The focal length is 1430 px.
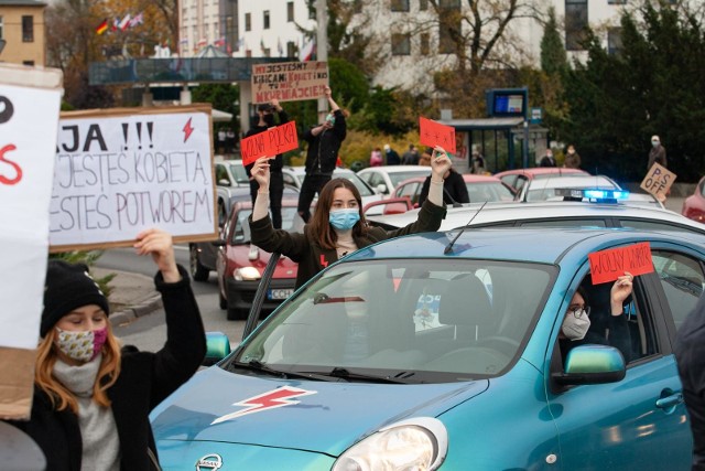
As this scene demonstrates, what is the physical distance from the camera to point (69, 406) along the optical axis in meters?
3.85

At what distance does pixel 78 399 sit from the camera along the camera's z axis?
3910mm

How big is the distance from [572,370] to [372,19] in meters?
73.1

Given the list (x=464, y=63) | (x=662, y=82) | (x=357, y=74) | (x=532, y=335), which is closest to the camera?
(x=532, y=335)

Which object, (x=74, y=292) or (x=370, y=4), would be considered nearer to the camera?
(x=74, y=292)

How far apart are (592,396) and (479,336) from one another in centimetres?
52

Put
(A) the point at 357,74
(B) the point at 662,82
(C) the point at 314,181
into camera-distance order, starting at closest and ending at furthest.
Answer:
(C) the point at 314,181 → (B) the point at 662,82 → (A) the point at 357,74

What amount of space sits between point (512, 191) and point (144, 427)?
54.3 feet

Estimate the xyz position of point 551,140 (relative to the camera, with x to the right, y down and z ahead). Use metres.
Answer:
(9.63, -4.59, 69.19)

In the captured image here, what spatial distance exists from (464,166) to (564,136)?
1402cm

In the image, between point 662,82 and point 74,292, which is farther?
point 662,82

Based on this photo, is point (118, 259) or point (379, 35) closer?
point (118, 259)

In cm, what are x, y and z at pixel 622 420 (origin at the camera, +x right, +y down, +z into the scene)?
(109, 74, 574)

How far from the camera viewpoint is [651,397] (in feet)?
19.5

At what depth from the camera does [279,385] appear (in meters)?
5.78

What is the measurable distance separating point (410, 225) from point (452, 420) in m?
3.22

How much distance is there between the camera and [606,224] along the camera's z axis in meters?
9.65

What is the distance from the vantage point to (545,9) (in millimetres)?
74750

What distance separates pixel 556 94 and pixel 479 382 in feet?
201

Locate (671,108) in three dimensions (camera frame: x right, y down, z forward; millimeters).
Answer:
(9841, -3909, 44094)

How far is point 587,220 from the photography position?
9.65 meters

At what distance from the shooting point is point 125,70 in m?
76.5

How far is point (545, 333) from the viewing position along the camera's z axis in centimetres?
566
